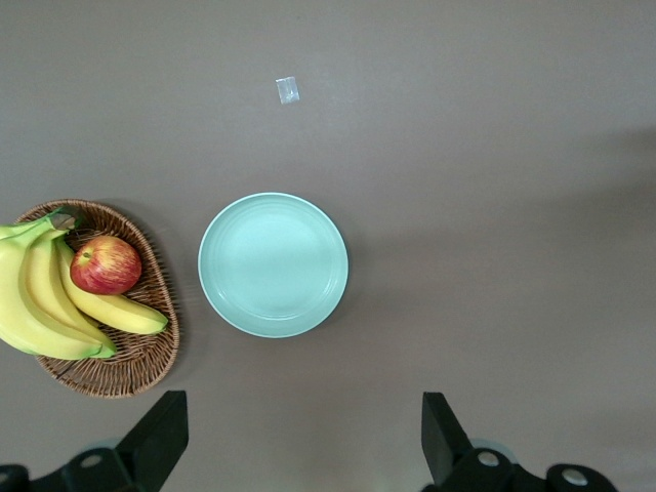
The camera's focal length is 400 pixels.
* **fingertip plane to the mint-green plate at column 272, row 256 (inches):** 15
* **the apple forward offset from fingertips along the approach axis (inches):** 12
* **Cam-frame gripper up/down to face the mint-green plate:** up
* **alignment offset from the gripper axis to the apple (inches; count left and up as positive):** [10, 1]
* **the mint-green plate offset left or right of the jaws (inches; use signs: + is left):** 3
